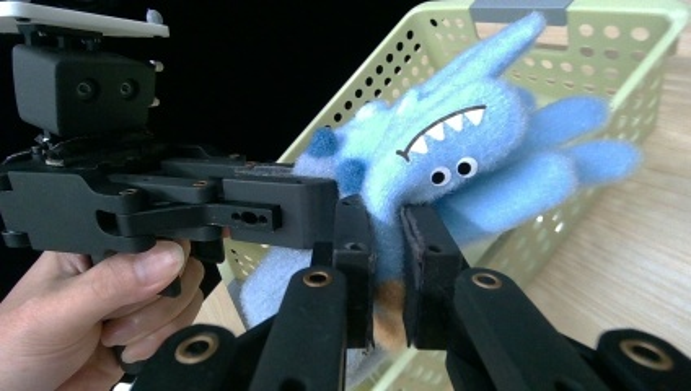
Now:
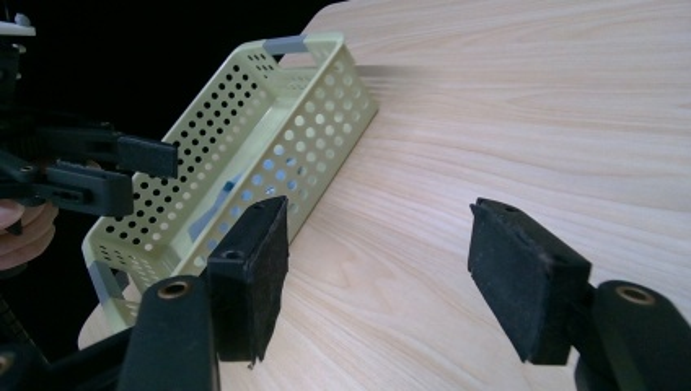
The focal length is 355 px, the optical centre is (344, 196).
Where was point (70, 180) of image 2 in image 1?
moved
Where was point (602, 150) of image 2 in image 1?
out of view
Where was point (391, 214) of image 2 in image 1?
out of view
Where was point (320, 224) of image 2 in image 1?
[561, 290]
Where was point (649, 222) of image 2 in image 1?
out of view
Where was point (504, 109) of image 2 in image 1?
out of view
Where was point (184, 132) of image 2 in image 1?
[335, 115]
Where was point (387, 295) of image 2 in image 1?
out of view
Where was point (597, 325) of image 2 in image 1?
on the gripper
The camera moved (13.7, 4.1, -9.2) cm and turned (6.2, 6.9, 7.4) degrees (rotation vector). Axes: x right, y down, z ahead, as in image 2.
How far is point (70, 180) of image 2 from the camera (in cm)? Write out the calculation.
Same point in image 1: it moved, so can't triangulate
Depth by eye ~ 18.3 cm
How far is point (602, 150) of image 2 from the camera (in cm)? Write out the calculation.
Same point in image 1: out of view, so can't triangulate
Depth by eye ~ 21.4 cm
